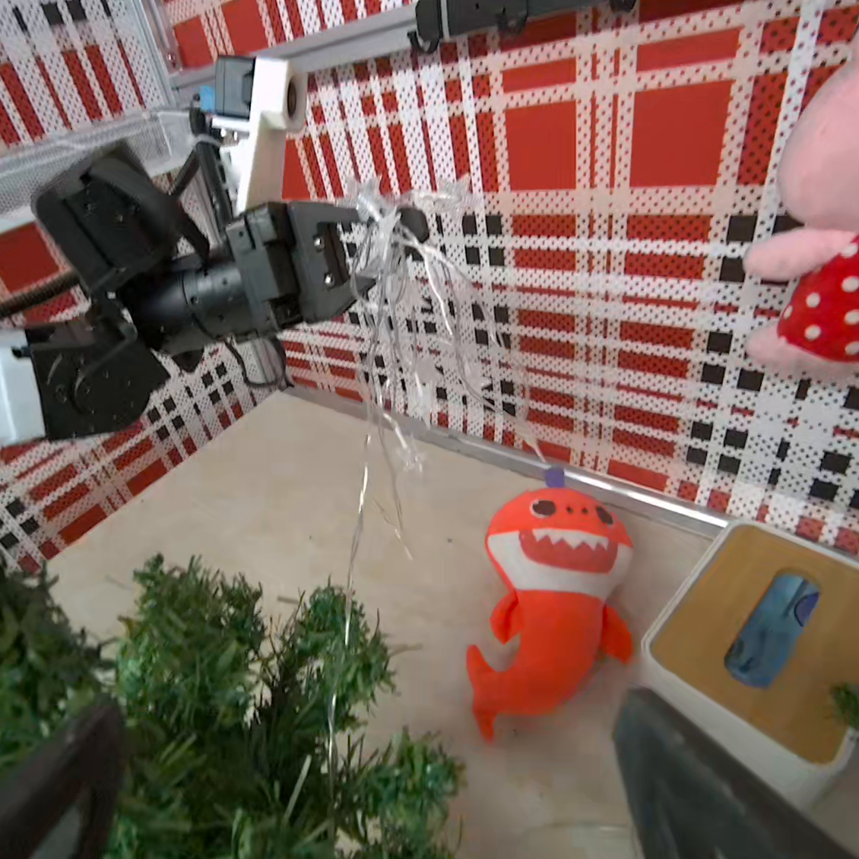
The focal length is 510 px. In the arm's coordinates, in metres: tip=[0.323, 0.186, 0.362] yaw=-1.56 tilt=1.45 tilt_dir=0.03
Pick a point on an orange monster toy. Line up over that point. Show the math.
Orange monster toy: at (559, 546)
Where the gripper would land: below the picture
Error right in the picture ≈ 0.127 m
Error up in the picture ≈ 0.279 m
Picture right, in the arm's axes = (cos(yaw), sin(yaw)) = (cos(-1.56), sin(-1.56)) = (0.011, -1.000)
Picture up, in the arm's axes = (-sin(yaw), cos(yaw)) = (1.000, 0.011)
Move = error right × picture right + error up × picture up = 0.127 × (0.011, -1.000) + 0.279 × (1.000, 0.011) = (0.280, -0.124) m
Goal = tip + move = (0.323, 0.186) + (0.280, -0.124) = (0.603, 0.062) m
Distance to move = √(0.280² + (-0.124)²) = 0.306 m
Already lined up (within 0.02 m)? 0.306 ≥ 0.02, so no
